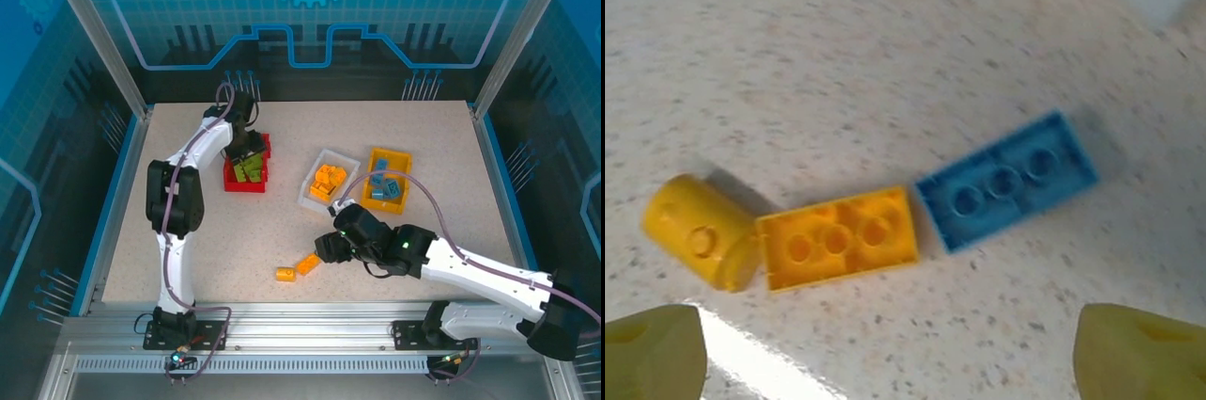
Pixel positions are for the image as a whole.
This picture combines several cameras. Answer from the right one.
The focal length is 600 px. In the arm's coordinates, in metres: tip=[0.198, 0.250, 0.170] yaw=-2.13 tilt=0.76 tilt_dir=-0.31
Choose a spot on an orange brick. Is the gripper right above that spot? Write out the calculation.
Orange brick: pixel (840, 236)
Where the gripper would land: (977, 299)
Error right in the picture ≈ -0.052 m
Error up in the picture ≈ 0.025 m
Picture right, in the arm's axes = (cos(yaw), sin(yaw)) = (cos(-2.13), sin(-2.13)) = (-0.531, -0.848)
Picture up, in the arm's axes = (-sin(yaw), cos(yaw)) = (0.848, -0.531)
Move = error right × picture right + error up × picture up = -0.052 × (-0.531, -0.848) + 0.025 × (0.848, -0.531) = (0.049, 0.031) m
Goal = tip + move = (0.198, 0.250) + (0.049, 0.031) = (0.247, 0.281) m
Distance to move = √(0.049² + 0.031²) = 0.058 m
Lined up (within 0.02 m)? 0.058 ≥ 0.02, so no
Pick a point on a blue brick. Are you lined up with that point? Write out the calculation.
Blue brick: pixel (1007, 178)
Where the gripper would land: (977, 299)
Error right in the picture ≈ 0.016 m
Error up in the picture ≈ 0.046 m
Picture right, in the arm's axes = (cos(yaw), sin(yaw)) = (cos(-2.13), sin(-2.13)) = (-0.531, -0.848)
Picture up, in the arm's axes = (-sin(yaw), cos(yaw)) = (0.848, -0.531)
Move = error right × picture right + error up × picture up = 0.016 × (-0.531, -0.848) + 0.046 × (0.848, -0.531) = (0.031, -0.038) m
Goal = tip + move = (0.198, 0.250) + (0.031, -0.038) = (0.229, 0.212) m
Distance to move = √(0.031² + (-0.038)²) = 0.049 m
Lined up (within 0.02 m)? 0.049 ≥ 0.02, so no
